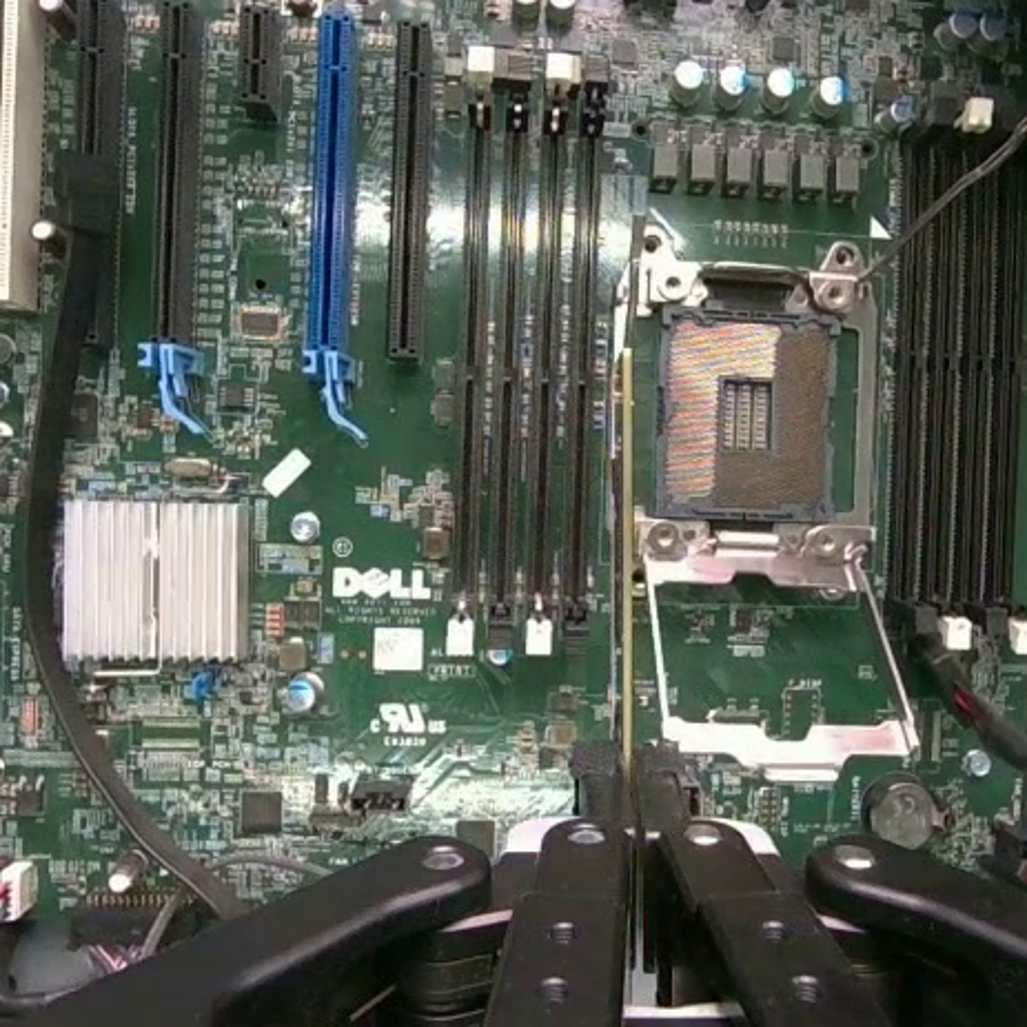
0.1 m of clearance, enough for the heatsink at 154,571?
Yep
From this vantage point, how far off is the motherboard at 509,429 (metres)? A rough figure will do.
~0.24 m
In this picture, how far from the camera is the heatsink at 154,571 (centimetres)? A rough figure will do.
~23 cm
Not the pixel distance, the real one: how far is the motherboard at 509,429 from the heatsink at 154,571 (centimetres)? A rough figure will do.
~10 cm
